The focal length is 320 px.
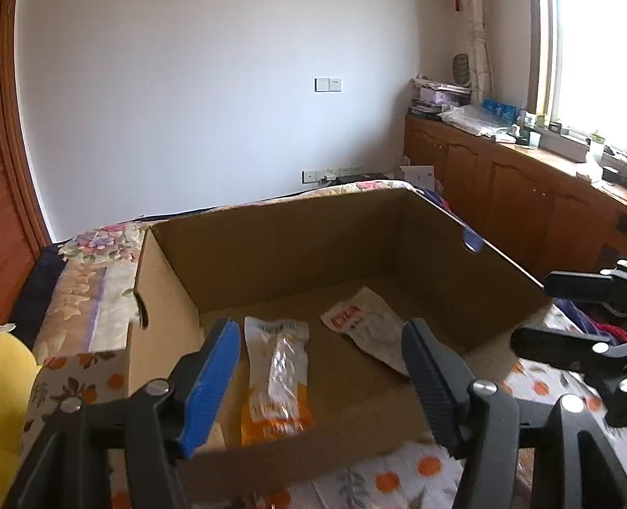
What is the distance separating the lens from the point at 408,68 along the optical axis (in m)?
1.823

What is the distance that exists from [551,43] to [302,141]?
1715 millimetres

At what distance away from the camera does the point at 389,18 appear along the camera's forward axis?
159.3 centimetres

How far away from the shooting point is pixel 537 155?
3.911ft

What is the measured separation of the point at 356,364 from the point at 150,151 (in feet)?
5.866

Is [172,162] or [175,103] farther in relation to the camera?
[172,162]

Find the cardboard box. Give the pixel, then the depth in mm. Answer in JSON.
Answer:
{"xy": [272, 230], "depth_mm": 336}

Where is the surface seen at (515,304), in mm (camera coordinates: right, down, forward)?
(178, 46, 238)

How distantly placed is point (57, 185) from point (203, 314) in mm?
1898

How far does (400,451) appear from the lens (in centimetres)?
22.4

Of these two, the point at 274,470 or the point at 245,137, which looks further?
the point at 245,137

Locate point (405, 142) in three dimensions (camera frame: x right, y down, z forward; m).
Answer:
(0.653, -0.794, 2.093)

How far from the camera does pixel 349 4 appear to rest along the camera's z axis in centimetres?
148.2

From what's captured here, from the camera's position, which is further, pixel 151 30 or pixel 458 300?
pixel 151 30

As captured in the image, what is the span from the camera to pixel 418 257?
0.369m

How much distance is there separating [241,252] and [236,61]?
5.347 feet

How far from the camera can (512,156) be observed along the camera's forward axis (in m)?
1.263

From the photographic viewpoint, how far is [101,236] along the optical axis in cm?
96.4
